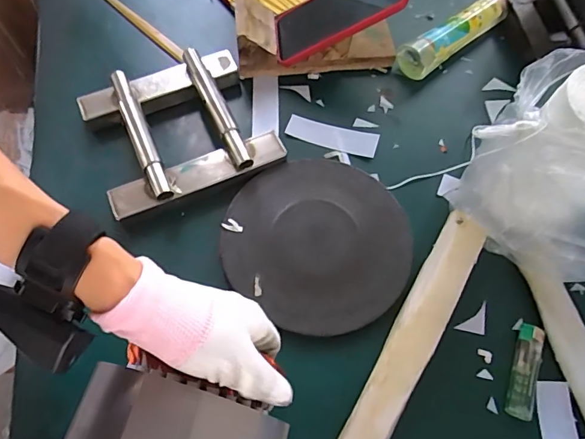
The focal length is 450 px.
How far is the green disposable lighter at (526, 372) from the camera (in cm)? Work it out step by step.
Edge pixels: (532, 325), (517, 419)
Physical size ≈ 8.9 cm
Apparent size = sqrt((532 - 517)^2 + (419 - 325)^2) = 95 px
Distance from the camera = focal length * physical size / apparent size = 450 * 8.9 / 95 = 42.2 cm
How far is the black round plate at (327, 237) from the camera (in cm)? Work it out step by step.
Edge pixels: (219, 247), (413, 247)
Physical size ≈ 20.5 cm
Apparent size = 413 - 219 = 194 px
Distance from the camera = focal length * physical size / apparent size = 450 * 20.5 / 194 = 47.6 cm
